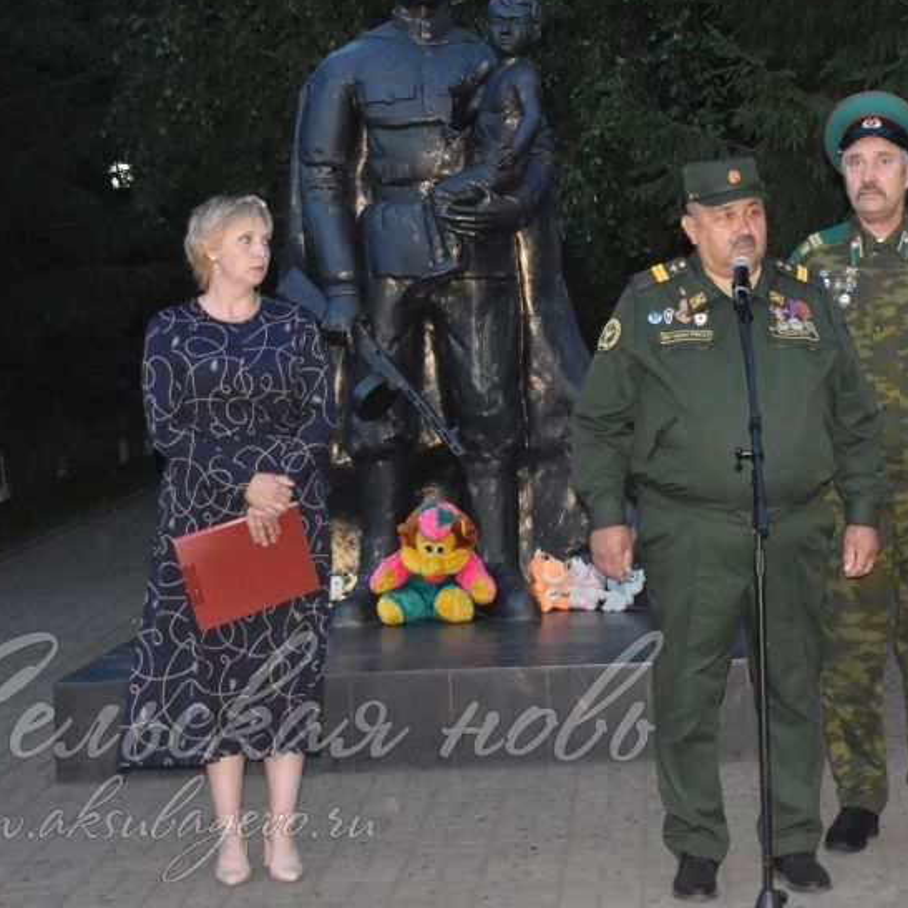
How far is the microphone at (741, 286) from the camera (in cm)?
432.8
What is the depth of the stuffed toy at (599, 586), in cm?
721.1
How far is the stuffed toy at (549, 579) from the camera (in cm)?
725.0
